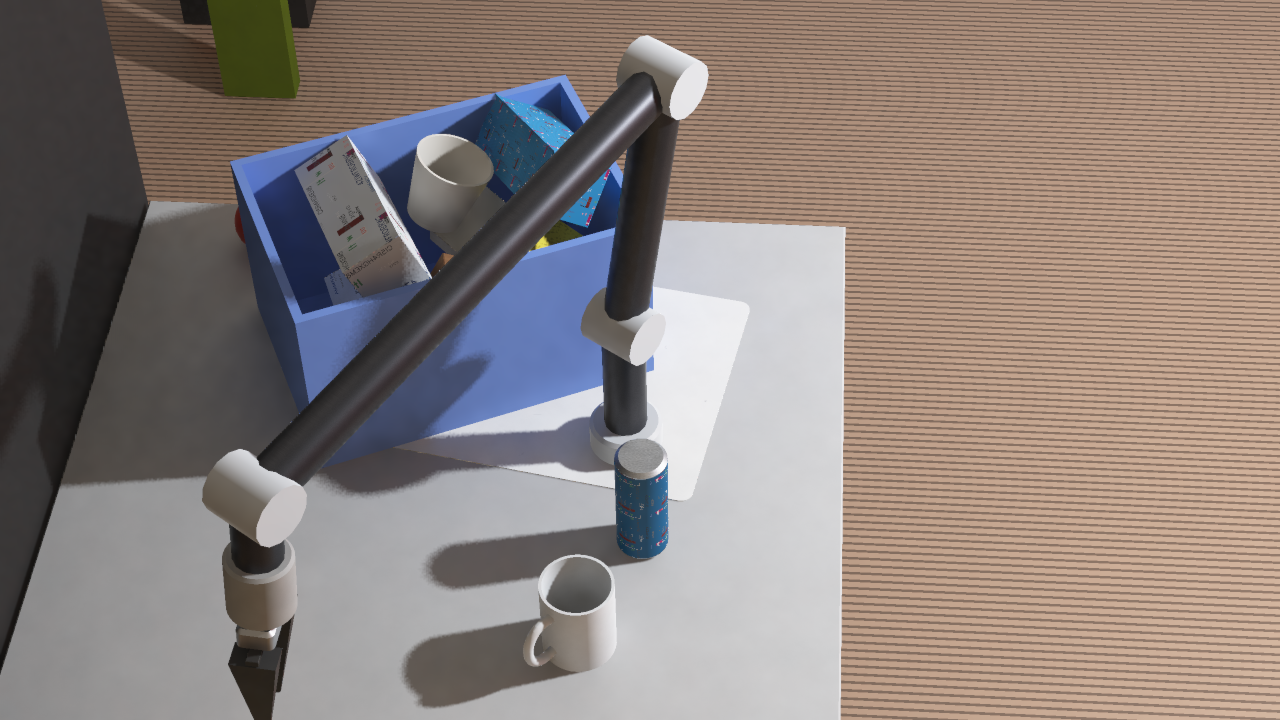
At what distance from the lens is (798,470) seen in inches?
94.66

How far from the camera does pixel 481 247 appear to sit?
6.585 feet

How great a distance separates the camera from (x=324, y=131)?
3.784 metres

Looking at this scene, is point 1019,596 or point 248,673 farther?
point 1019,596

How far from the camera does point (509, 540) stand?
2.345 m

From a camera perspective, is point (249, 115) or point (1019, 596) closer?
point (1019, 596)

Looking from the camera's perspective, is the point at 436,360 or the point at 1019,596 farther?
the point at 1019,596

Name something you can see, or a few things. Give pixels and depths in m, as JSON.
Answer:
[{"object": "mug", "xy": [574, 631], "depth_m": 2.182}, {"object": "can", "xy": [641, 498], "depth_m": 2.250}]

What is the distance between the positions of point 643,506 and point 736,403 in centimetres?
25.4

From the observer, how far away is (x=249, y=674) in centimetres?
199.1

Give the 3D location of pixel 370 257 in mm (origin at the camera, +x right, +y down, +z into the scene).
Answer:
(-270, -103, 2283)

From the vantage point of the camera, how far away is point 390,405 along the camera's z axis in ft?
7.828

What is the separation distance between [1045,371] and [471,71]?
1.141 m

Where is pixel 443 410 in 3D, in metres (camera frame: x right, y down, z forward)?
(-0.209, 0.054, 2.422)

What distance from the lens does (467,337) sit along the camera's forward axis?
7.738 feet

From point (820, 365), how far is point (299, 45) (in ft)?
5.659

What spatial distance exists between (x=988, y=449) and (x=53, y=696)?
1527 millimetres

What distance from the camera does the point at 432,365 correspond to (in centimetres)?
236.8
